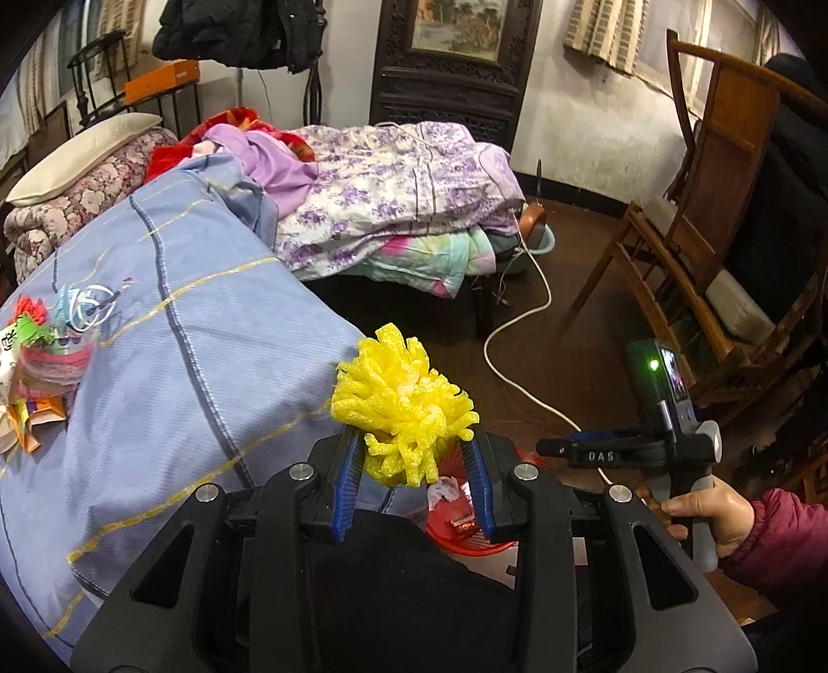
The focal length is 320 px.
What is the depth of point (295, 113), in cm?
113.8
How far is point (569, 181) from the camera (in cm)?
149.0
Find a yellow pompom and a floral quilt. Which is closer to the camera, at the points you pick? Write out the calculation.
Yellow pompom: pixel (412, 414), depth ≈ 8.8 cm
Floral quilt: pixel (420, 178), depth ≈ 59.3 cm
Depths: 8.8 < 59.3
Closer: yellow pompom
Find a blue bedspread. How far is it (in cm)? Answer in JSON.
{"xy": [211, 375], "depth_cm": 17.3}
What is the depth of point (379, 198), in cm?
57.7
